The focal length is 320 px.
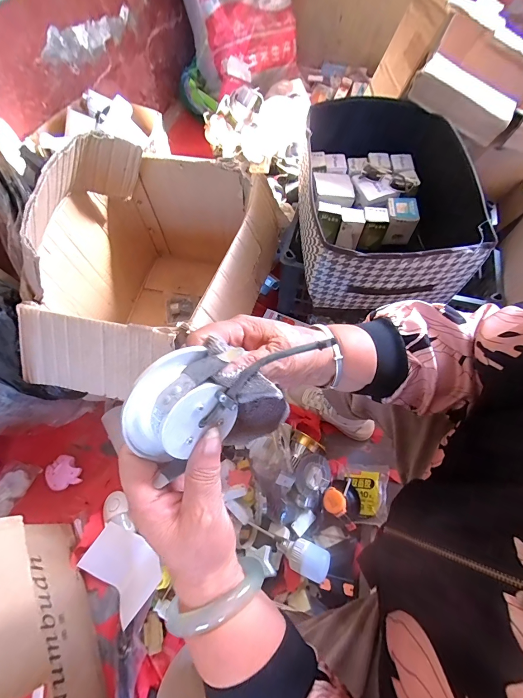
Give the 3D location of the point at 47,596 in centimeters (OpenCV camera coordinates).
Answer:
(-35.9, 41.5, 54.0)

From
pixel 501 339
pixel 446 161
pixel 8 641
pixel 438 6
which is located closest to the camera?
pixel 501 339

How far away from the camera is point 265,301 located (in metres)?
1.00

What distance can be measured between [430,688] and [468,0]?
1.27m

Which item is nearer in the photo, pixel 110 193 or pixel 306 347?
pixel 306 347

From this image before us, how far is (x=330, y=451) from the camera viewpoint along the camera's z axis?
32.42 inches

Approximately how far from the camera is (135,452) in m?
0.21

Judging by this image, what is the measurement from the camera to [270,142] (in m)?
1.17

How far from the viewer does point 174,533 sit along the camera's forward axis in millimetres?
201

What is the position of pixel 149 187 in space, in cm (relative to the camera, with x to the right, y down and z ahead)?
(-30.4, -43.6, 86.9)

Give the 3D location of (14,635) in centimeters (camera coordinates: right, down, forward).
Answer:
(-33.4, 38.8, 43.6)

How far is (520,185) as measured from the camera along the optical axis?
34.39 inches

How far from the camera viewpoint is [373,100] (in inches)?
27.95

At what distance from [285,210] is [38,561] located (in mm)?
1111

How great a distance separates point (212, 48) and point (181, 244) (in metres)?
1.07

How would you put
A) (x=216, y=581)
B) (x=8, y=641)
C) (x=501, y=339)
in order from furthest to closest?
(x=8, y=641) → (x=501, y=339) → (x=216, y=581)

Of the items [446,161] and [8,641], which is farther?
[446,161]

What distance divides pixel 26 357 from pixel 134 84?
139.1 centimetres

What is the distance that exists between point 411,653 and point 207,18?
6.543 feet

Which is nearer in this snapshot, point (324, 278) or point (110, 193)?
point (324, 278)

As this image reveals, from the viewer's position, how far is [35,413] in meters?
0.69

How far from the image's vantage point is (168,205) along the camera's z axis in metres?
0.91

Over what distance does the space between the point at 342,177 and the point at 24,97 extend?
980 millimetres
